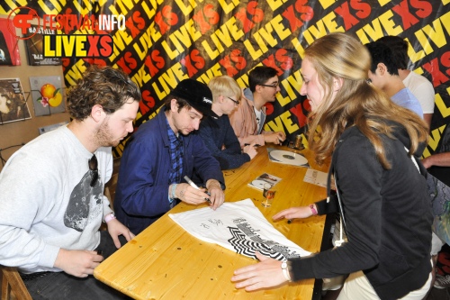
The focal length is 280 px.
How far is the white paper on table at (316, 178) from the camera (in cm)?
231.2
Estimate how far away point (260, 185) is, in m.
2.050
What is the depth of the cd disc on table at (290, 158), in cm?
273.8
